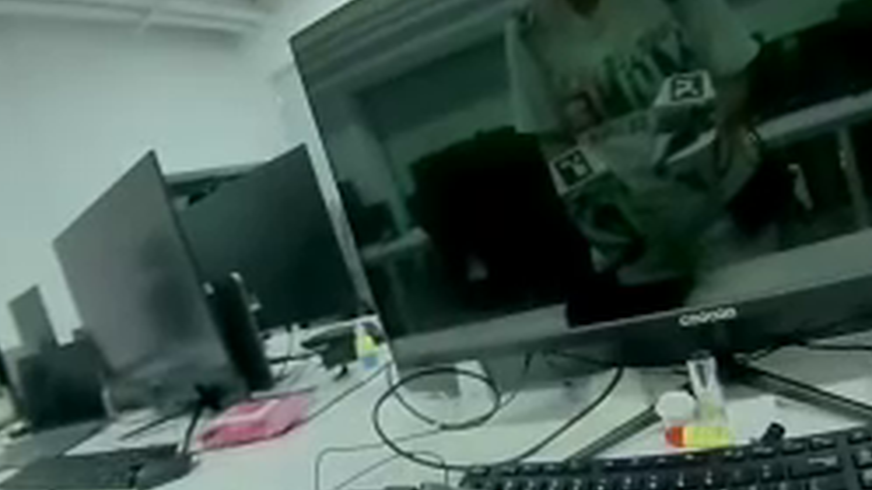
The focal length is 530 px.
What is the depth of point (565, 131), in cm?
39.8
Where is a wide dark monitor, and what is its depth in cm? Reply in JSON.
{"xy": [131, 271], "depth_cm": 85.0}
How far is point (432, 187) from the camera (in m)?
0.466
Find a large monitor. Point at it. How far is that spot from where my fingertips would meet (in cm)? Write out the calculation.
Where the fingertips would meet: at (379, 484), depth ≈ 10.7 cm
Large monitor: at (264, 229), depth ≈ 115.3 cm
Ahead = object depth − fingertip depth = 115.3 − 10.7 = 104.6 cm
Right of the fingertips ≈ -32.2 cm
Down from the fingertips ≈ -6.9 cm
Distance = √(ahead² + right² + down²) = √(104.6² + (-32.2)² + (-6.9)²) = 109.7 cm
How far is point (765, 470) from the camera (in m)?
0.285
